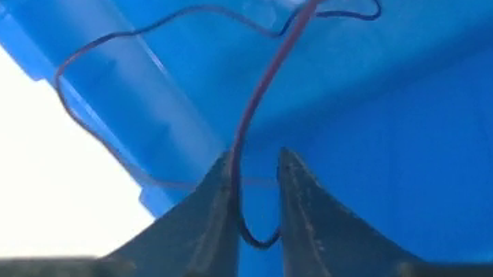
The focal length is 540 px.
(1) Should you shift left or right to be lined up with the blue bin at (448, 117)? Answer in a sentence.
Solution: To reach the blue bin at (448, 117), the hand has to go right.
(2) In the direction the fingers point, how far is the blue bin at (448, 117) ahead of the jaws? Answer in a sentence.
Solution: To be level with the blue bin at (448, 117), the gripper must still advance 0.046 m.
